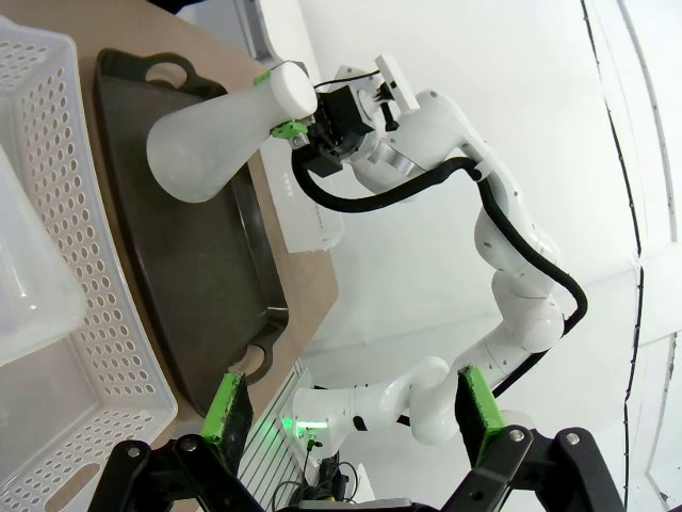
The camera is separated from the point at (546, 342) by 57.6 centimetres.
In camera coordinates, the point at (182, 324) has a depth of 38.5 centimetres.
The depth of the point at (485, 93) is 149.9 centimetres.
The depth of the point at (307, 316) is 77.1 centimetres.
